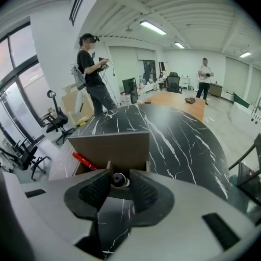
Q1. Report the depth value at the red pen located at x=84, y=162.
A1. Close to 16.1 cm.

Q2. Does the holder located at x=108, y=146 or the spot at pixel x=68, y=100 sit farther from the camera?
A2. The spot at pixel x=68, y=100 is the farther one.

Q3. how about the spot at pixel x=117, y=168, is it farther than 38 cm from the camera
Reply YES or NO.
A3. NO

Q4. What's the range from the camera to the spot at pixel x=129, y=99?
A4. 316.9 cm or so.

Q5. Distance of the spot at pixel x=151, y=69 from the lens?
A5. Roughly 409.3 cm from the viewpoint.

